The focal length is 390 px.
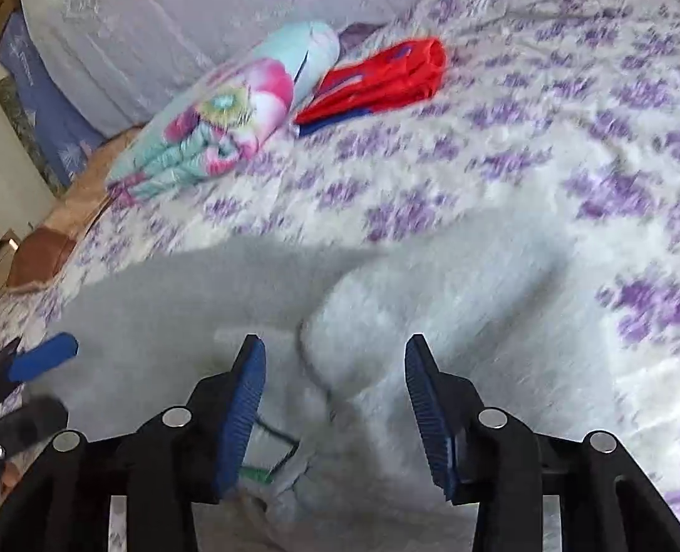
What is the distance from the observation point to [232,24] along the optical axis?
0.750 m

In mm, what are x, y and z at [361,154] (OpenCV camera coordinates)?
(24, -133, 408)

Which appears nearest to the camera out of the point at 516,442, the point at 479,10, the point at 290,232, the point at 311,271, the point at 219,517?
the point at 516,442

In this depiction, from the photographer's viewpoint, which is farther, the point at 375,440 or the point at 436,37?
the point at 436,37

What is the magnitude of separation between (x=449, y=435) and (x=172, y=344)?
0.835ft

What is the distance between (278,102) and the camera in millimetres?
556

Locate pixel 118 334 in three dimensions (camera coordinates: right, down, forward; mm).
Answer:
(-196, 55, 300)

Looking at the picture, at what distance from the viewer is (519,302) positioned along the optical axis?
0.141 metres

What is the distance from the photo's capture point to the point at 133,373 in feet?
0.891

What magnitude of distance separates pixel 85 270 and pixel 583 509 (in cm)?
70.4

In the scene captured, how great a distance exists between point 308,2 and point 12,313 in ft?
3.202

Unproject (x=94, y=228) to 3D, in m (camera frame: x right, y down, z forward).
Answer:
(-0.518, -0.093, 0.691)

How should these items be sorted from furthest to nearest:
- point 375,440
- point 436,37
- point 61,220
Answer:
point 61,220 → point 436,37 → point 375,440

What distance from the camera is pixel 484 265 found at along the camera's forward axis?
0.144 metres

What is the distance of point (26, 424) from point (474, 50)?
63.6 centimetres

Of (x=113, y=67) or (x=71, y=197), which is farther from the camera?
(x=113, y=67)

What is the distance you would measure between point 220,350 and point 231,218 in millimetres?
217

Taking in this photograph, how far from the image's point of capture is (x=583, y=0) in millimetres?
378

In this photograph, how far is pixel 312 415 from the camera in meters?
0.151

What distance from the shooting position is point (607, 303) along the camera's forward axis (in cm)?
15.6

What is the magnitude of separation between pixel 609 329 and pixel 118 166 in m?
0.844

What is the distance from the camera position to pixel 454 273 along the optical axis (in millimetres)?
144

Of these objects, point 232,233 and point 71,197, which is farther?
point 71,197
